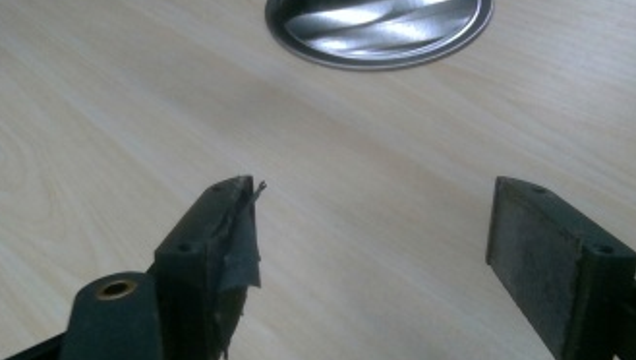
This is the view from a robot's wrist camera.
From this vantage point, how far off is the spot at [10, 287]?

I'd estimate 184 mm.

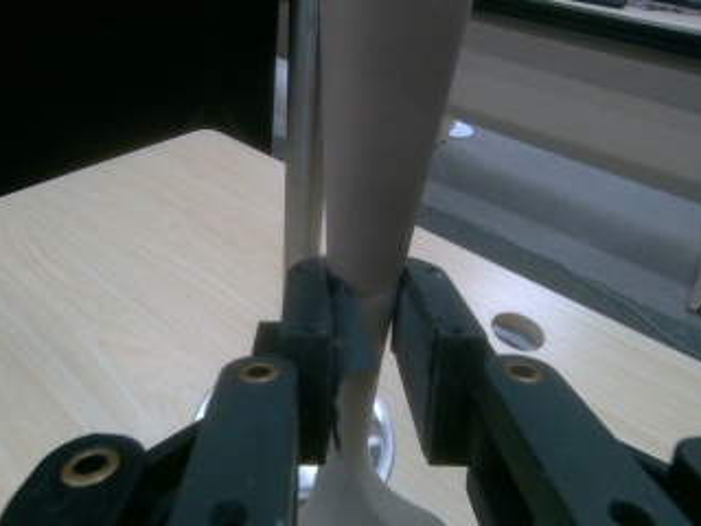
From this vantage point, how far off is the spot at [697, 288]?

I'd estimate 1499 mm.

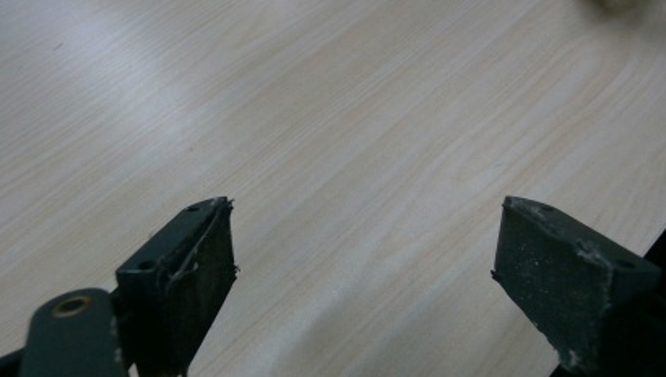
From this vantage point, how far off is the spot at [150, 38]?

I'd estimate 265 mm.

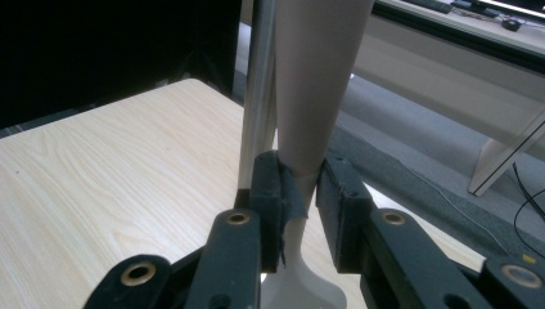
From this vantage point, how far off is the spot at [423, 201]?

I'd estimate 1370 mm.

